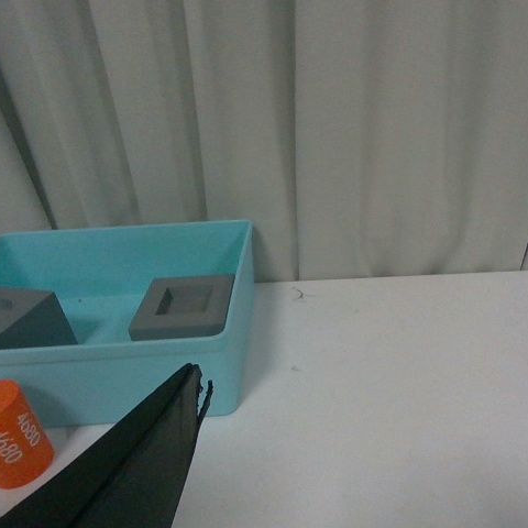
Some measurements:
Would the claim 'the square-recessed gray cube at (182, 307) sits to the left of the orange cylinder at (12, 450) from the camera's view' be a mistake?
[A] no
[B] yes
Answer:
[B]
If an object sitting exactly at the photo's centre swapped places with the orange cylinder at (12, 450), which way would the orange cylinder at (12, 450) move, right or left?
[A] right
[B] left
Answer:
[A]
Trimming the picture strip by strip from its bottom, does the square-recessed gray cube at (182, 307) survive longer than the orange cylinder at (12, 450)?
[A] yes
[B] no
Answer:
[A]
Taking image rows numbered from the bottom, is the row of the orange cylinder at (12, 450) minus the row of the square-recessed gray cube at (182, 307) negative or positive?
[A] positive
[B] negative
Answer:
[B]
